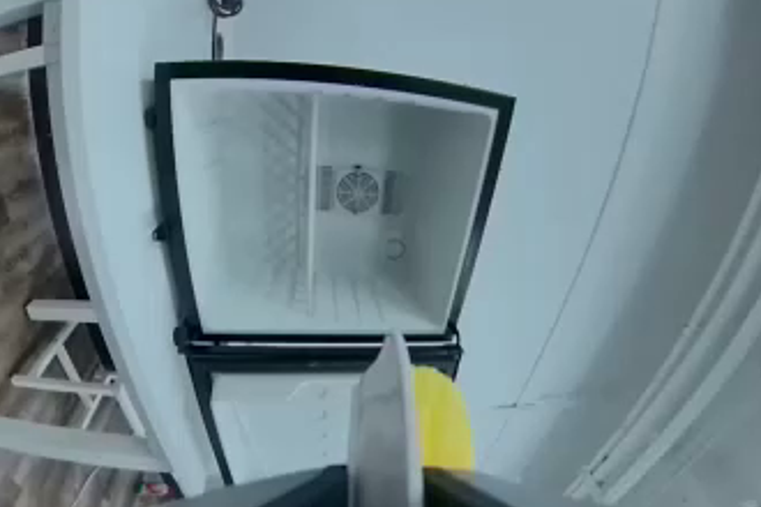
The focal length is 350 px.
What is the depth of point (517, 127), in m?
1.075
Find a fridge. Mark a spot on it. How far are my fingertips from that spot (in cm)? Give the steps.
Where the fingertips would meet: at (418, 458), depth ~ 11.0 cm
Fridge: at (328, 199), depth ~ 65.7 cm
Ahead = object depth - fingertip depth = 65.7 - 11.0 = 54.7 cm
Right of the fingertips ~ -13.7 cm
Down from the fingertips ~ -24.9 cm
Distance = sqrt(ahead**2 + right**2 + down**2) = sqrt(54.7**2 + (-13.7)**2 + (-24.9)**2) = 61.6 cm
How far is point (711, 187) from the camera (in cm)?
135.1
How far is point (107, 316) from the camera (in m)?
0.357
